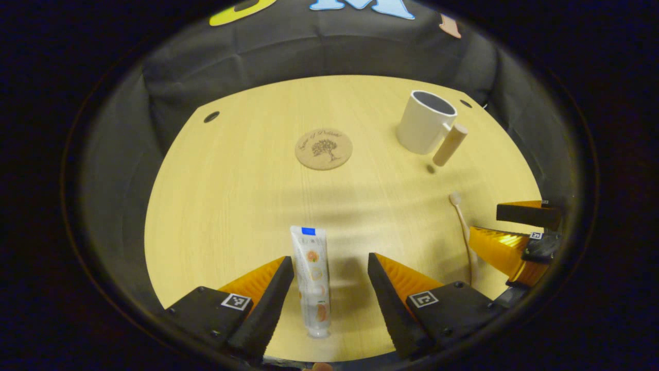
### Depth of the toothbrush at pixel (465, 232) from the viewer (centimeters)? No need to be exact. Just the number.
17

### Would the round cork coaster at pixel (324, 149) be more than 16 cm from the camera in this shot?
Yes.

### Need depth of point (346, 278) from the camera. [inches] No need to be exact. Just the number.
7

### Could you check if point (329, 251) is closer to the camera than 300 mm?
Yes.

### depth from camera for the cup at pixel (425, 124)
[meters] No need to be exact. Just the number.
0.19

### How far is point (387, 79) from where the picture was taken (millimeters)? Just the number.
412

